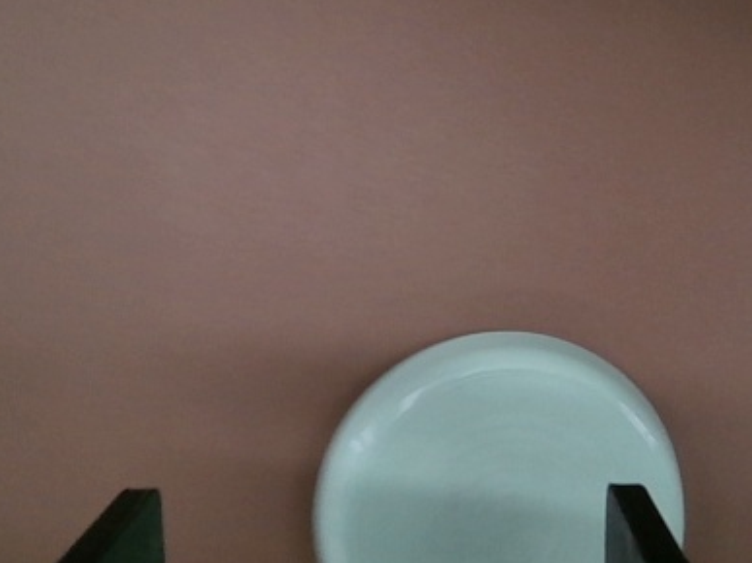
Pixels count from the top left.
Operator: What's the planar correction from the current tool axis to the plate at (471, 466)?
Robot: Right 3 centimeters; down 7 centimeters.
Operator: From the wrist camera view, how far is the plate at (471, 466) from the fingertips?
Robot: 20 centimeters.
